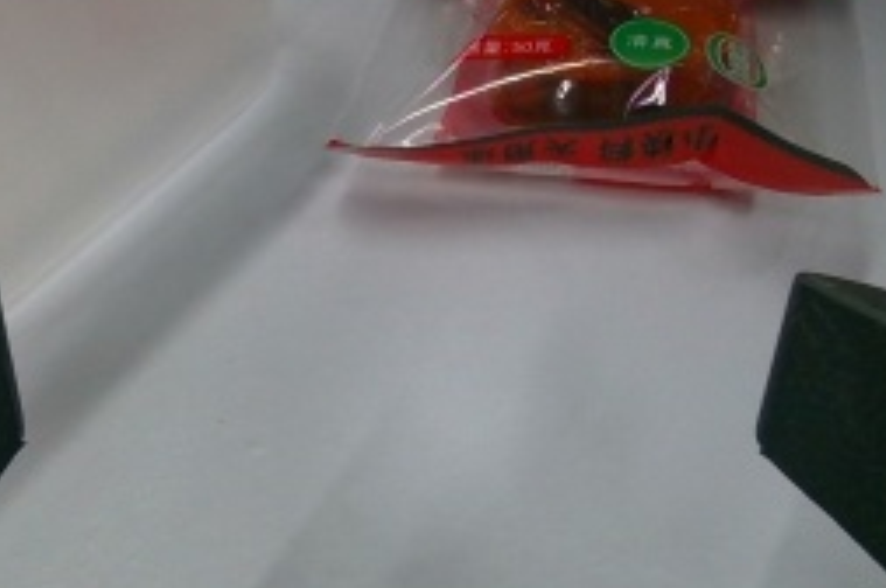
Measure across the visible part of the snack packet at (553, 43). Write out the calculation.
Actual size ≈ 12.5 cm
Edges: (386, 43), (856, 43)
Size in pixels = 856 - 386 = 470 px
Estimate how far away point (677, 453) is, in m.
0.142
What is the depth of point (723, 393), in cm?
14.8
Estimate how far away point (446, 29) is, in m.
0.219
